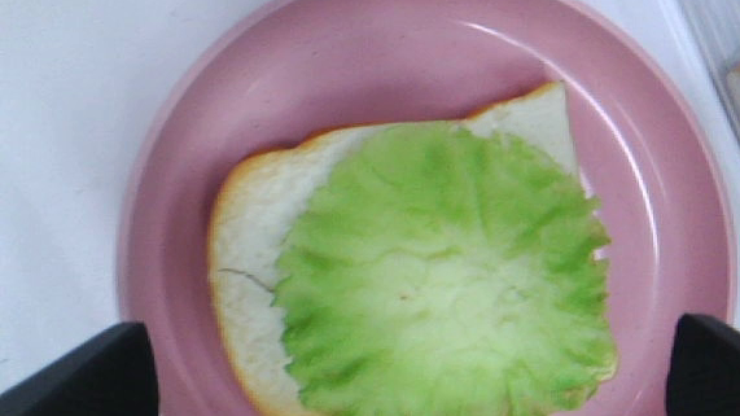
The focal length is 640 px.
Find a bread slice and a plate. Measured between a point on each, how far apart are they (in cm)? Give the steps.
Bread slice: pixel (263, 195), depth ≈ 20.6 cm
Plate: pixel (395, 42), depth ≈ 22.5 cm
Gap across the image ≈ 6.8 cm
Depth gap = 22.5 - 20.6 = 1.9 cm
Straight-line distance = sqrt(gap across the image^2 + depth gap^2) = sqrt(6.8^2 + 1.9^2) = 7.1 cm
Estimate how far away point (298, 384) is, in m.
0.209
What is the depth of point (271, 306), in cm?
20.5
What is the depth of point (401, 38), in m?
0.225
